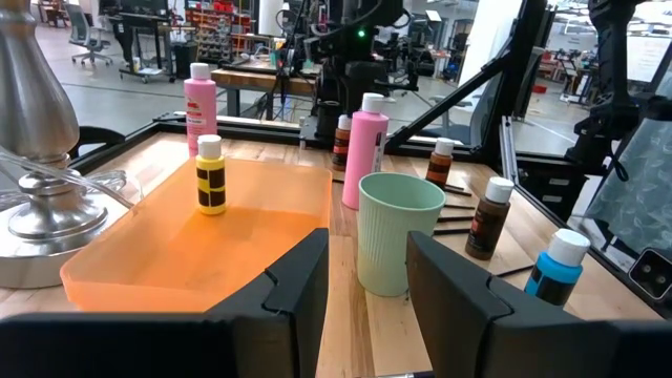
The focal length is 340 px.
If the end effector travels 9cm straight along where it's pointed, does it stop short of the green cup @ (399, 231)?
Yes.

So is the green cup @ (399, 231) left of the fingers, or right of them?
Right.

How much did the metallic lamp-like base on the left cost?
The photo can't tell us what it cost.

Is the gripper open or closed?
It is open.

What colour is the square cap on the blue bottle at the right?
The cap on the blue bottle is round, not square, and it is white.

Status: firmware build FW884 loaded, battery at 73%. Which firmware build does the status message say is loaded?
FW884

